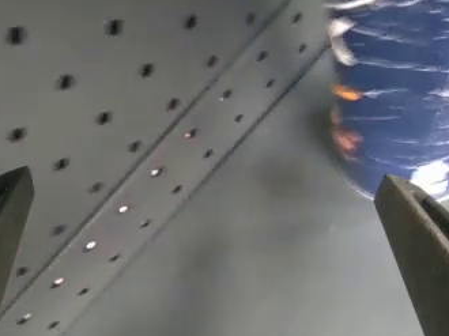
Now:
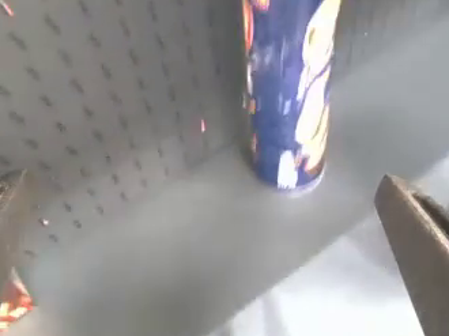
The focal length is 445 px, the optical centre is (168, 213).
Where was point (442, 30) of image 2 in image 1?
out of view
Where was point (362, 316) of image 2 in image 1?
out of view
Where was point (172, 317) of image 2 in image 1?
out of view
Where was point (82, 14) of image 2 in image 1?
out of view
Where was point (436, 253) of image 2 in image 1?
on the gripper
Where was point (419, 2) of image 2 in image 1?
out of view
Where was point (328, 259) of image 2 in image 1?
out of view
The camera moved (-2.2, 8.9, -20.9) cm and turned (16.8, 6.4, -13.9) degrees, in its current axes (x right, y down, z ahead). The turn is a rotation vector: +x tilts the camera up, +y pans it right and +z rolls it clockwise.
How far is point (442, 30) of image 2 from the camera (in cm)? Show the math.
In image 1: out of view, so can't triangulate
Depth by eye ≈ 54.3 cm
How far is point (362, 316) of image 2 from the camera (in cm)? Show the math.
In image 1: out of view, so can't triangulate
Depth by eye ≈ 33.0 cm
